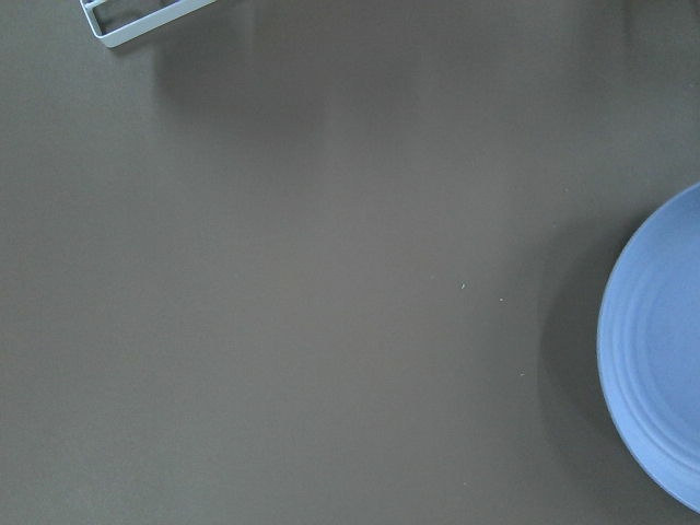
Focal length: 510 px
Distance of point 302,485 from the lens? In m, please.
0.338 m.

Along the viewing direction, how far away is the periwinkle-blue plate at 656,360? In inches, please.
13.3 in.

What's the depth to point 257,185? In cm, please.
34.6 cm.

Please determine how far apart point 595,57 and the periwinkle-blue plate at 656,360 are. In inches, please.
8.2 in.

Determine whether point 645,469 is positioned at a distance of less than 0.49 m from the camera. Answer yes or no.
Yes.

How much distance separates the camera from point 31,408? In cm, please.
34.3 cm.

